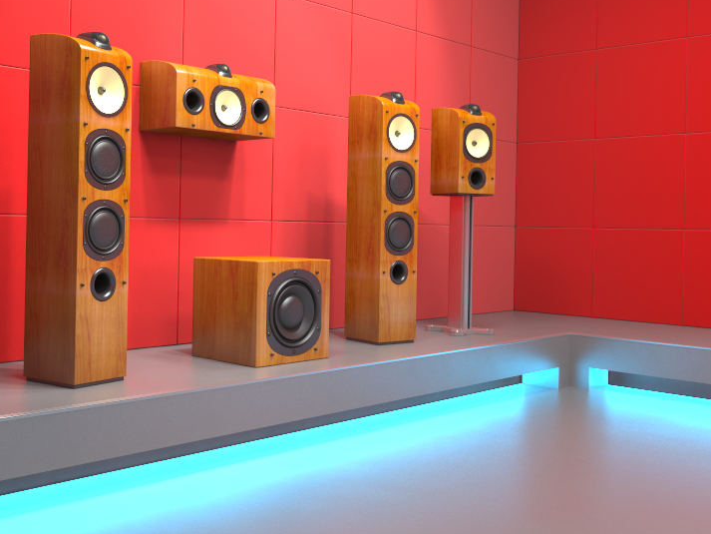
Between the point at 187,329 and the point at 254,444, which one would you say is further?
the point at 187,329

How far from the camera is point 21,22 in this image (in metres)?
2.92

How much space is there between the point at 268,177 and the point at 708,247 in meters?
2.33

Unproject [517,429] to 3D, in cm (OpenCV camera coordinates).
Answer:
(59, 59, 331)

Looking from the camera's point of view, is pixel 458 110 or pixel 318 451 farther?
pixel 458 110

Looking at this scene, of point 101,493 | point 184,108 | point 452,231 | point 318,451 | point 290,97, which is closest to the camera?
point 101,493

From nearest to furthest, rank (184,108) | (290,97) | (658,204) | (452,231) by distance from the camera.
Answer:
(184,108) → (290,97) → (452,231) → (658,204)

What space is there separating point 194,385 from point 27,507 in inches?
23.1

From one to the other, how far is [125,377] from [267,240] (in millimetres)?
1237

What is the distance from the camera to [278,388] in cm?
282

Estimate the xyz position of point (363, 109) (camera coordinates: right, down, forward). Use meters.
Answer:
(0.03, -0.66, 3.68)

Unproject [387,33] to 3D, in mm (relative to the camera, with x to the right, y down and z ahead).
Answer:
(159, -1164, 4376)

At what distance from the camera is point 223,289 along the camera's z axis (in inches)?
122

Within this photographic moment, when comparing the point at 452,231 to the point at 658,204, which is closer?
the point at 452,231

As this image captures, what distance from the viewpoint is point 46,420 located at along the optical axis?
222 cm

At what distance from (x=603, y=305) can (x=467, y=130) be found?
1.55 m

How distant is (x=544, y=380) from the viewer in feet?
13.9

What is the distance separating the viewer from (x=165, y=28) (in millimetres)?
3367

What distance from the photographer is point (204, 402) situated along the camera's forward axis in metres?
2.60

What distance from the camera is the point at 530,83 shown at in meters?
5.25

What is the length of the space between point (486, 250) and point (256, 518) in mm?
3138

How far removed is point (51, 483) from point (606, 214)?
3.48m

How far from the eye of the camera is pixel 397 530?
2180mm
